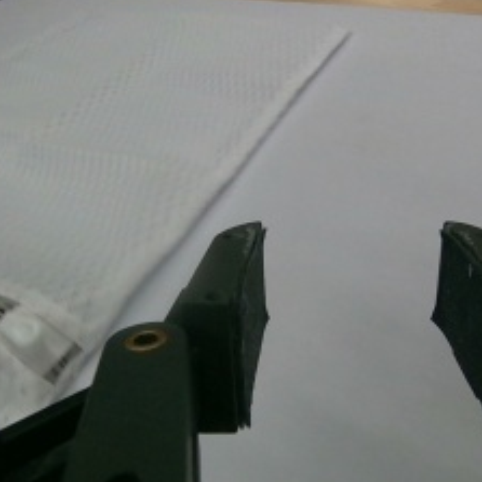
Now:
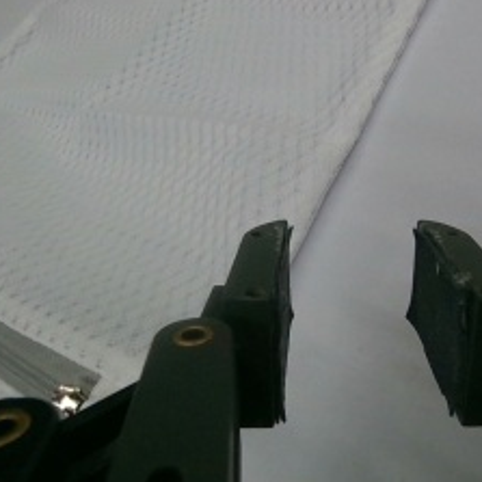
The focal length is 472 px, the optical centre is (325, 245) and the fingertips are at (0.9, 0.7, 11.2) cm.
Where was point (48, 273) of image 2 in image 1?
out of view
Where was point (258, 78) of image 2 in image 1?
[170, 131]
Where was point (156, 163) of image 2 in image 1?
[80, 182]
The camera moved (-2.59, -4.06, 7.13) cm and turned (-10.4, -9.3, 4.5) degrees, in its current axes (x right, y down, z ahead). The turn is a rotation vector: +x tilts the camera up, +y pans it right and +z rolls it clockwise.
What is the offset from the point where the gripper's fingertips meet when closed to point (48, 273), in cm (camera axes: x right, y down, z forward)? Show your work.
Match in image 1: out of view, so can't triangulate
Depth ≈ 19.1 cm
Right of the camera = (x − centre x) × depth / focal length = (48 − 325) × 19.1 / 472 = -11.2 cm
Down from the camera = (y − centre y) × depth / focal length = (273 − 245) × 19.1 / 472 = 1.1 cm
Offset = (right, down, depth) − fingertips = (-11.2, 1.1, 19.1) − (0.9, 0.7, 11.2) = (-12.1, 0.4, 7.9) cm
Between the fingers? no
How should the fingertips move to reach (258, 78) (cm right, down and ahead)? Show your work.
Match in image 1: (170, 131)
Lens distortion: small
With the camera's turn undone = (170, 131) rotated by (10.4, 9.3, -4.5) degrees = (233, 52)
Parallax in y = 52 − 78 = -26 px
Pixels from centre = 52 − 245 = -193 px
Depth = (focal length × move down − pixels from centre × move ahead) / parallax = (472 × (-4.06) − (-193) × 7.13) / (-26) = (-1916.32 − (-1376.09)) / (-26) = -540.23 / (-26) = 20.8 cm
Right of the camera = (x − centre x) × depth / focal length = (258 − 325) × 20.8 / 472 = -3.0 cm
Down from the camera = (y − centre y) × depth / focal length = (78 − 245) × 20.8 / 472 = -7.4 cm
Offset = (right, down, depth) − fingertips = (-3.0, -7.4, 20.8) − (0.9, 0.7, 11.2) = (-3.9, -8.1, 9.6) cm
Between the fingers? no
